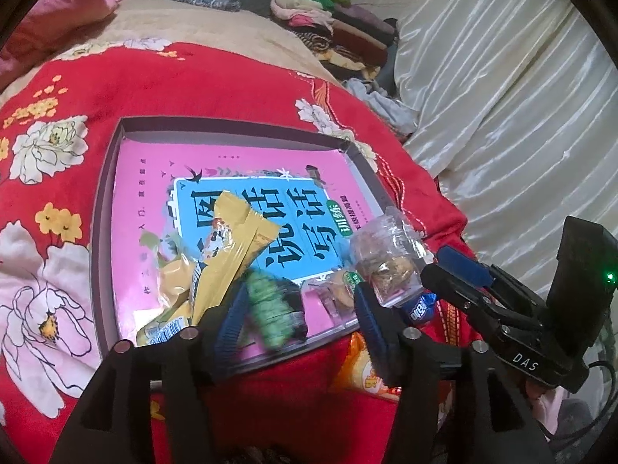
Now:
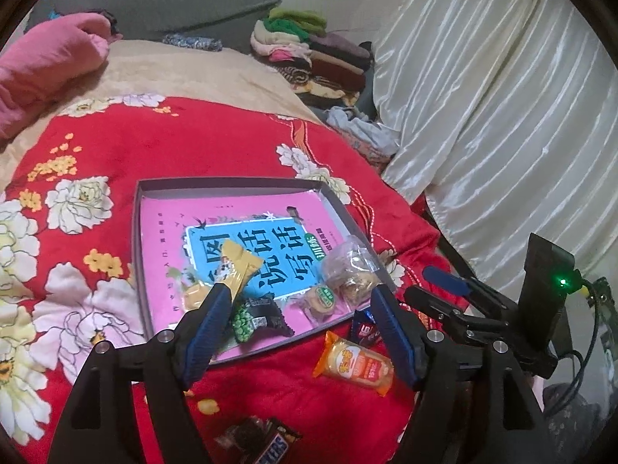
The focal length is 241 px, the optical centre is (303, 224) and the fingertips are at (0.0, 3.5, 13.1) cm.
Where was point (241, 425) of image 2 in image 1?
[235, 458]
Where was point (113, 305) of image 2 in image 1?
[66, 280]
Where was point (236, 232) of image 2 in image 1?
[240, 189]
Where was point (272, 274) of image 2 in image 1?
[284, 248]
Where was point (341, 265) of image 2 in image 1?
[379, 244]
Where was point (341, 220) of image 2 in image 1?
[369, 190]
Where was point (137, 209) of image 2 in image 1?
[113, 151]
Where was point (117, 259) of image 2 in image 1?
[76, 217]
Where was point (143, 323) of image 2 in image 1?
[97, 307]
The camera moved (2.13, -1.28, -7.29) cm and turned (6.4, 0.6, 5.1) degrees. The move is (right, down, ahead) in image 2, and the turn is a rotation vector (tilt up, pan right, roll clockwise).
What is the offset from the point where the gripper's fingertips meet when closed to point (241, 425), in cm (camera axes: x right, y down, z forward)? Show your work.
Same point in image 1: (235, 458)
Lens distortion: too large to triangulate
Depth by eye: about 14.5 cm
Right of the camera: about -5.2 cm
Down from the camera: about 17.0 cm
Offset = (right, down, depth) - fingertips = (-5.2, 17.0, 14.5) - (0.0, 3.5, 13.1) = (-5.2, 13.5, 1.4) cm
Between the fingers? no
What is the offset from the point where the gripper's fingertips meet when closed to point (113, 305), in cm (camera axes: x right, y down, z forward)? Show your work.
Same point in image 1: (66, 280)
Lens distortion: too large to triangulate
Depth by eye: about 16.5 cm
Right of the camera: about -17.9 cm
Down from the camera: about 7.6 cm
Offset = (right, down, depth) - fingertips = (-17.9, 7.6, 16.5) - (0.0, 3.5, 13.1) = (-17.9, 4.1, 3.4) cm
Between the fingers? no
